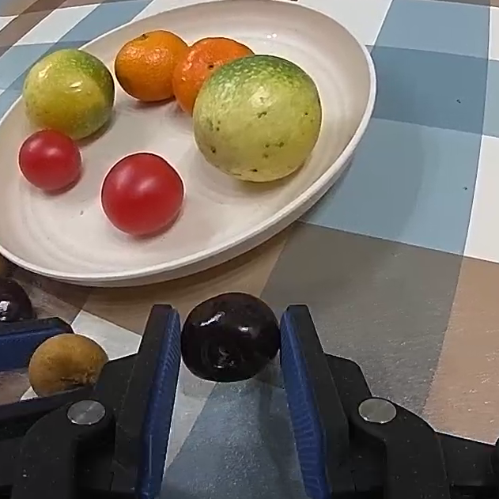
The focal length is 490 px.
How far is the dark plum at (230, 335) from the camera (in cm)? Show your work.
Real size ≈ 2.6 cm
Edges: (230, 292), (230, 381)
Size in the image = 381 - 292 = 89 px
Distance from the camera = focal length × real size / size in the image = 490 × 2.6 / 89 = 14.3 cm
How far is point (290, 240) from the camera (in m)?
0.195
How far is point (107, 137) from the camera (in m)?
0.272
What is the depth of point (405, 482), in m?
0.060
